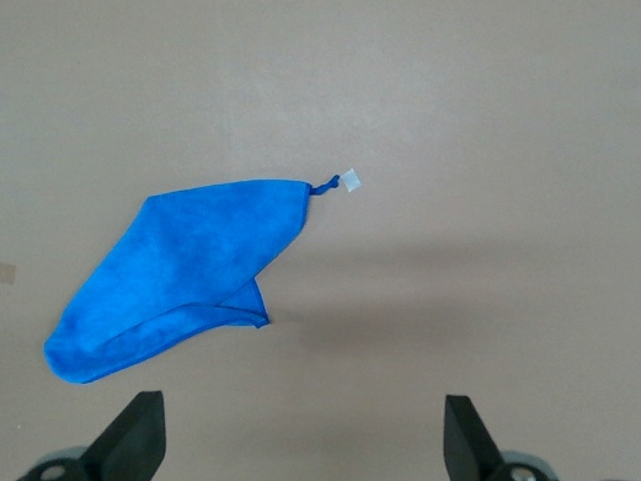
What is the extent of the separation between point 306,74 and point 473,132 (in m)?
0.196

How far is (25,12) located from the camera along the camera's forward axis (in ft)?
1.749

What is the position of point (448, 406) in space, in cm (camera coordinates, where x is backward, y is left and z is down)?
(-14.2, -3.8, 5.0)

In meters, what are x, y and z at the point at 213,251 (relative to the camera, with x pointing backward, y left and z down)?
(-0.554, 0.123, 0.013)

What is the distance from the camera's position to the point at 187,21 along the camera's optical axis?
525 millimetres

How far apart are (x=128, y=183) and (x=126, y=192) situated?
0.41 inches

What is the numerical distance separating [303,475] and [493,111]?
48.9 cm

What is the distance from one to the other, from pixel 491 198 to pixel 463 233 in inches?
1.98

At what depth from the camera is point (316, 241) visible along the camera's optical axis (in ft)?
1.808

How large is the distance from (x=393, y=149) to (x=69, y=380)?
467mm

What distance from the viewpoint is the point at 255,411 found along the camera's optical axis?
0.583m

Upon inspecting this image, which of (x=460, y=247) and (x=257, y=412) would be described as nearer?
(x=460, y=247)

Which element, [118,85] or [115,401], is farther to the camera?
[115,401]

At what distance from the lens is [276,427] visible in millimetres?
584

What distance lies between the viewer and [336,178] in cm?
54.0

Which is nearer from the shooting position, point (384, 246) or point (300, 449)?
point (384, 246)

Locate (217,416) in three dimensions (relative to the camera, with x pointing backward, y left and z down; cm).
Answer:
(-58.7, 12.5, 21.4)

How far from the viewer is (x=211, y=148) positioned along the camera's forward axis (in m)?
0.543

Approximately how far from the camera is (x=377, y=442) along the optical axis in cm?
57.9

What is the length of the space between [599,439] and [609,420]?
2.7 cm

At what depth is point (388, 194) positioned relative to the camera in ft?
1.767
